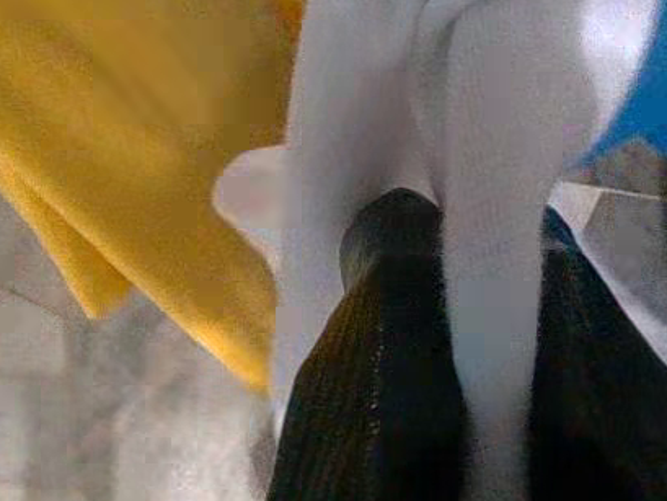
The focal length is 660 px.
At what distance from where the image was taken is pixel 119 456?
2.606 ft

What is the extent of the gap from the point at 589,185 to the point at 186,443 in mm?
566

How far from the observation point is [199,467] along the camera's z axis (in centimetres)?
77.0

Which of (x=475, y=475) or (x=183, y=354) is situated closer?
(x=475, y=475)

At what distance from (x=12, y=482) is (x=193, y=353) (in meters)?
0.235

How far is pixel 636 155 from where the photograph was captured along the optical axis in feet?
2.674

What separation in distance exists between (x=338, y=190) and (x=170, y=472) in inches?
29.23

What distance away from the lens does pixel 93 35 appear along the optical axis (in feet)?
1.247

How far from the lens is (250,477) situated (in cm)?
75.5

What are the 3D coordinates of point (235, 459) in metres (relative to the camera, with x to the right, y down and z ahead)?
(-0.104, 0.227, 0.765)

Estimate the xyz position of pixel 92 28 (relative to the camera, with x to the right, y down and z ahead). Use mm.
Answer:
(-134, -124, 378)

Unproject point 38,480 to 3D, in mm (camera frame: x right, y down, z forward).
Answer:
(-325, 254, 806)

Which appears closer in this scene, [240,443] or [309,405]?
[309,405]

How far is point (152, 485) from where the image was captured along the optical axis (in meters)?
0.774

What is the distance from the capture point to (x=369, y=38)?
8.4cm

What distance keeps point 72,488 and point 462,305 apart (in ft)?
2.729

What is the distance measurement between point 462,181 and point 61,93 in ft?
1.201

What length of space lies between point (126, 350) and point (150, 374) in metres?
0.046

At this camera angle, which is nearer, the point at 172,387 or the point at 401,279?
the point at 401,279

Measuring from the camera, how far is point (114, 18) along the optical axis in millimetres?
384

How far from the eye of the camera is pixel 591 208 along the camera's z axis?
0.794m
